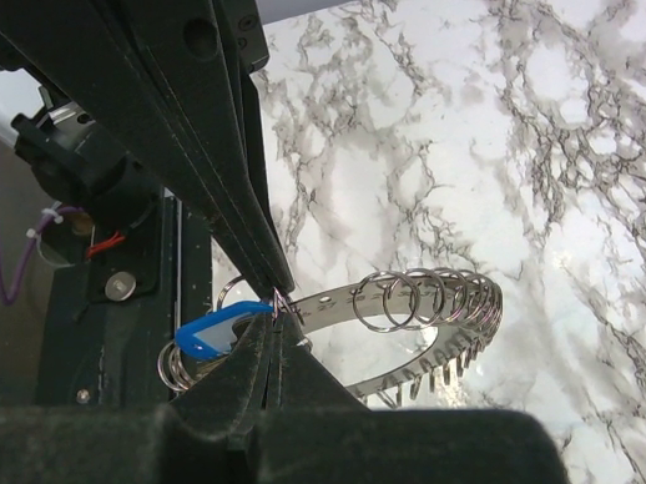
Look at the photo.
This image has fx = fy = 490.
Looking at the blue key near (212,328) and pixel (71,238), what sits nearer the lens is the blue key near (212,328).
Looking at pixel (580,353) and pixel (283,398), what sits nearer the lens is pixel (283,398).
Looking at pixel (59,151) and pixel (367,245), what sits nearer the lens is pixel (59,151).
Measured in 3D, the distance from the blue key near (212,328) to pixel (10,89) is 0.30 m.
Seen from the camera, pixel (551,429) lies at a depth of 0.33 m.
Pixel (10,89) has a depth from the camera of 0.35 m.
